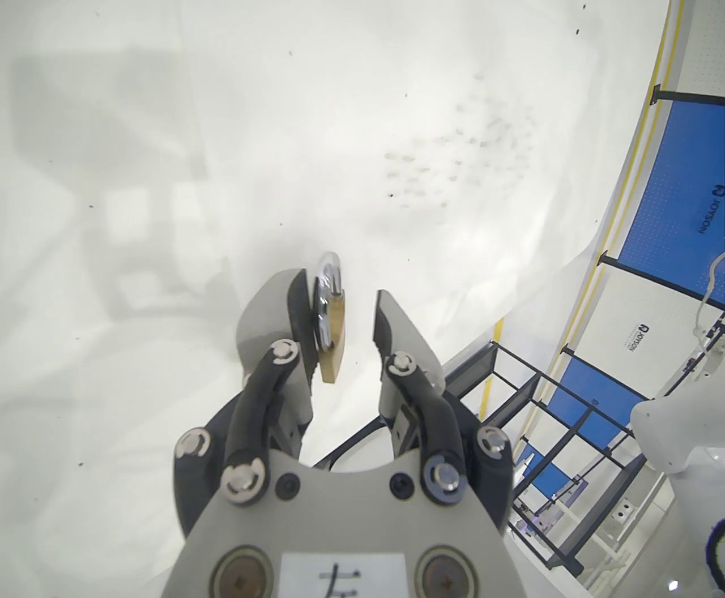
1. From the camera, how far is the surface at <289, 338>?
About 9.5 centimetres
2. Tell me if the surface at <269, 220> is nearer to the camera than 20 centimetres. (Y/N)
Y
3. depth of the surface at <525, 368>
About 315.9 centimetres
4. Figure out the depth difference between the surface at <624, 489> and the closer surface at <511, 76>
About 122.1 centimetres
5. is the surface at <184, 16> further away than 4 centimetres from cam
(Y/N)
Y
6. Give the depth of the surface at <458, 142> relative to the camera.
About 16.7 centimetres
